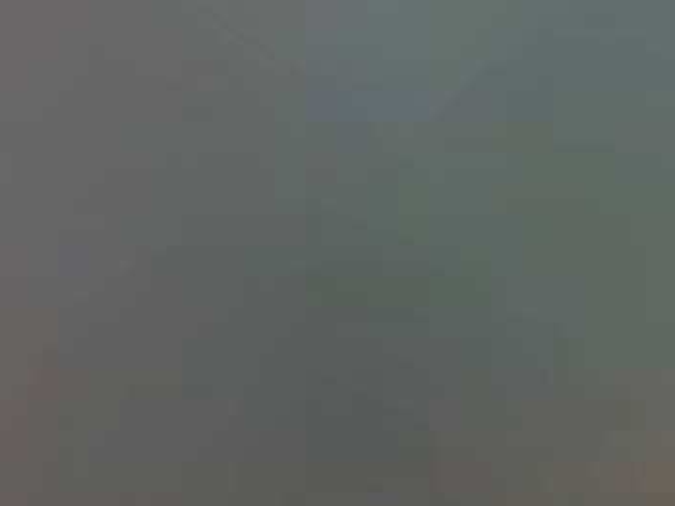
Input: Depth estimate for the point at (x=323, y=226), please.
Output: 34.4 centimeters from the camera.
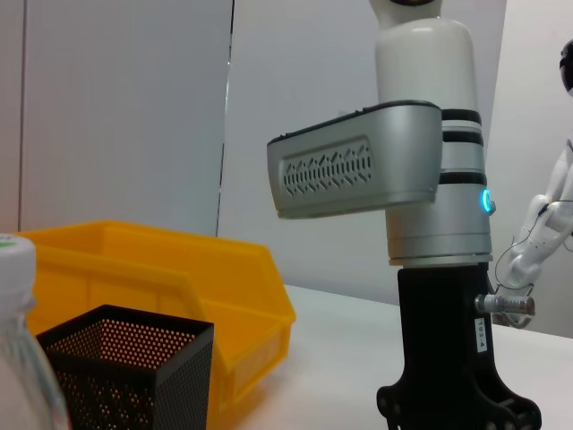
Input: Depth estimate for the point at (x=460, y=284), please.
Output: 28.8 centimeters from the camera.
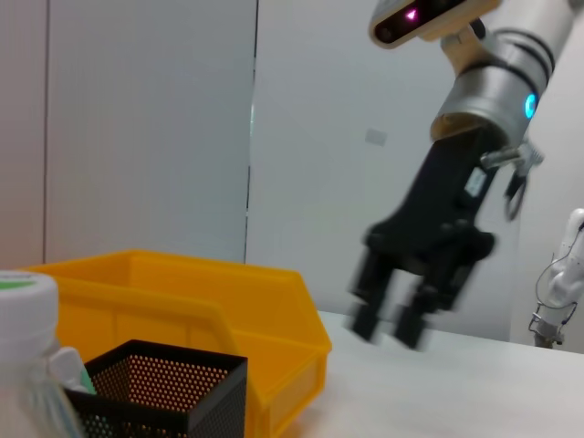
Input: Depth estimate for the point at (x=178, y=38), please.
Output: 68.1 centimeters from the camera.
